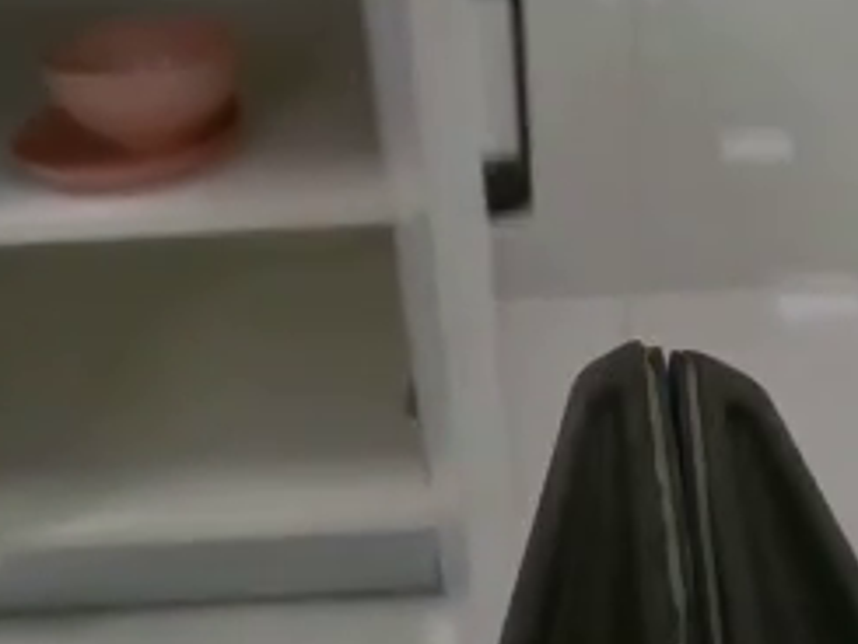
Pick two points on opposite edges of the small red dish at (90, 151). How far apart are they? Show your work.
Actual span ≈ 16.4 cm
Edges: (12, 154), (232, 146)
Span in pixels = √((232 − 12)² + (154 − 146)²) = 220 px
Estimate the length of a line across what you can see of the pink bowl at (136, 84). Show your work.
Actual span ≈ 12.7 cm
Edges: (50, 84), (232, 84)
Span in pixels = 232 − 50 = 182 px
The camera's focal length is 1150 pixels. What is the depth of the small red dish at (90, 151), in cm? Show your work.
Distance from the camera = focal length × actual span ÷ span in pixels = 1150 × 16.4 ÷ 220 = 85.7 cm
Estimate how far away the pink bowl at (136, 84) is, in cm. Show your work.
Distance from the camera = focal length × actual span ÷ span in pixels = 1150 × 12.7 ÷ 182 = 80.2 cm
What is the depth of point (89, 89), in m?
0.820
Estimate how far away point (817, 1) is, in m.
1.284
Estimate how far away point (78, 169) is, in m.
0.834
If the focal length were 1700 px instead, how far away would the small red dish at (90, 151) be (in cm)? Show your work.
Distance from the camera = focal length × actual span ÷ span in pixels = 1700 × 16.4 ÷ 220 = 126.7 cm
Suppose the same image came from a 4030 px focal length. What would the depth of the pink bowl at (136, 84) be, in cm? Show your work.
Distance from the camera = focal length × actual span ÷ span in pixels = 4030 × 12.7 ÷ 182 = 281.2 cm
